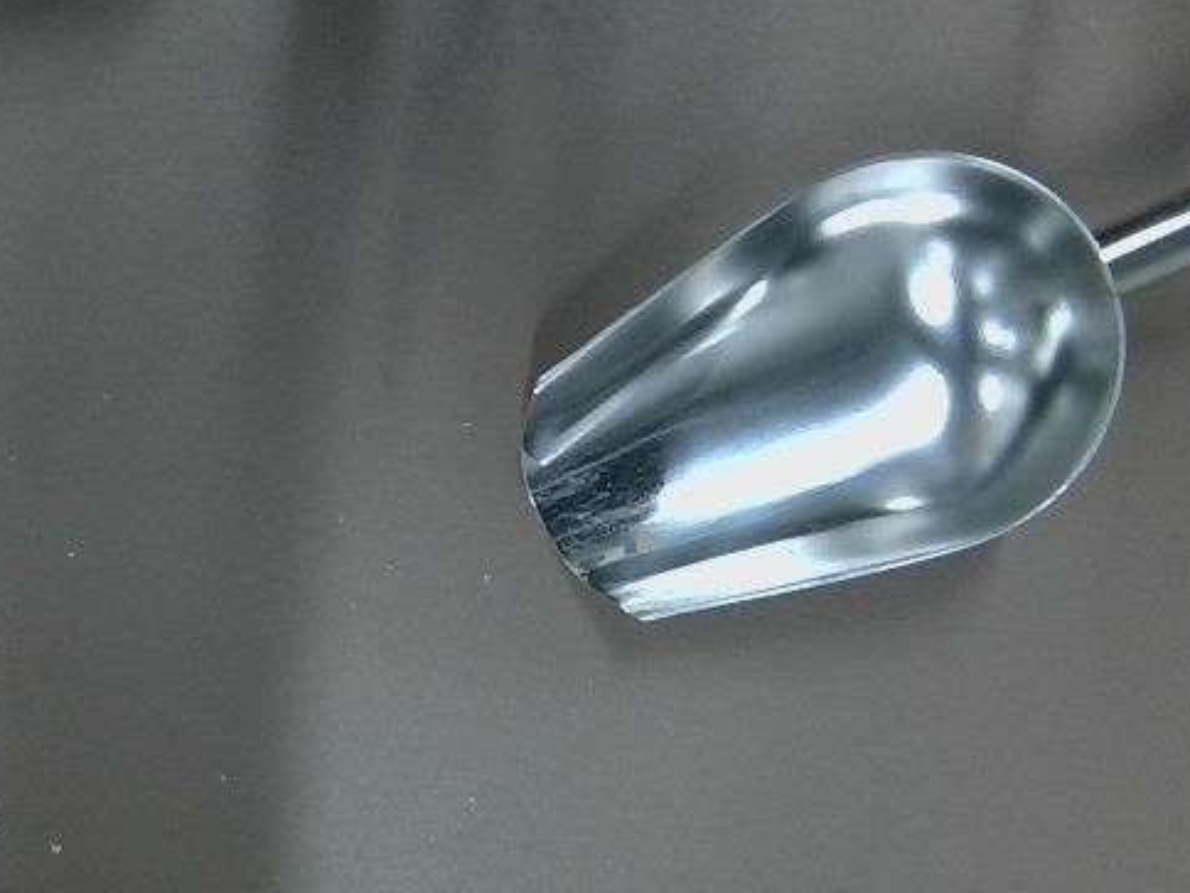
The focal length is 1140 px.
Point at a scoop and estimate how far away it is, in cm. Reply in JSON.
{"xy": [819, 392], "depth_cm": 29.4}
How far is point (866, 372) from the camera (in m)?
0.29
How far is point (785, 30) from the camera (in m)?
0.31
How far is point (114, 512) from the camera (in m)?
0.31
